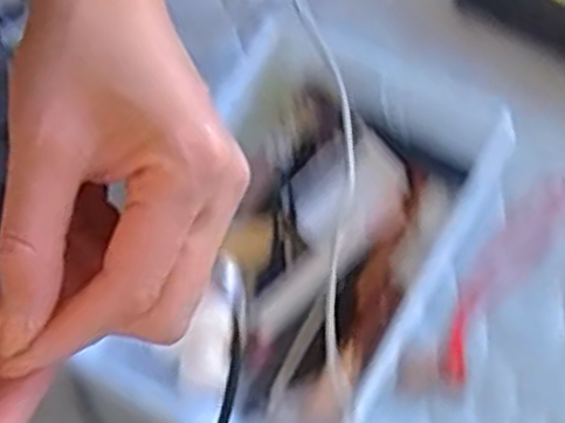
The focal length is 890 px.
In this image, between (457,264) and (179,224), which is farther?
(457,264)

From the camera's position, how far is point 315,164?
1.653ft

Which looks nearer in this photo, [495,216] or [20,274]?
[20,274]

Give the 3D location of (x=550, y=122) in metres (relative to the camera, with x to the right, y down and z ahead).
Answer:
(0.159, -0.053, 0.537)

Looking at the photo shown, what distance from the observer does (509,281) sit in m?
0.50

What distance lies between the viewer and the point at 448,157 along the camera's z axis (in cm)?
50.8

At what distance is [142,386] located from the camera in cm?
46.9

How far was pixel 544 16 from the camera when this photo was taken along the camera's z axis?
21.65 inches

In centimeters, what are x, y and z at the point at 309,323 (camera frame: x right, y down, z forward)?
(1.4, 6.0, 48.2)

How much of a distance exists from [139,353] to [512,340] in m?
0.20

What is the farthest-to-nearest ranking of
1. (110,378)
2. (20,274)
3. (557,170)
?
(557,170), (110,378), (20,274)

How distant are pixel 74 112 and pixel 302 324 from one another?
259mm

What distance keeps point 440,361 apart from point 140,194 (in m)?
0.28

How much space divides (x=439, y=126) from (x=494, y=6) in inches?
4.26

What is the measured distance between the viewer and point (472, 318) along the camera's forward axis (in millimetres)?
491

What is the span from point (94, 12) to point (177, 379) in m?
0.25

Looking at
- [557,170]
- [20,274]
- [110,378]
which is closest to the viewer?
[20,274]

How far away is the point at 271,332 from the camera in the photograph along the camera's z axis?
481 mm

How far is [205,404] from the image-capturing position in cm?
45.9

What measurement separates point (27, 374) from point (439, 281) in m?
0.28

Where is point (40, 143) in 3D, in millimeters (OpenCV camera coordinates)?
(-68, -19, 249)

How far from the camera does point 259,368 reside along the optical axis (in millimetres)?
477

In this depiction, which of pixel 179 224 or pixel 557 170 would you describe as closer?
pixel 179 224
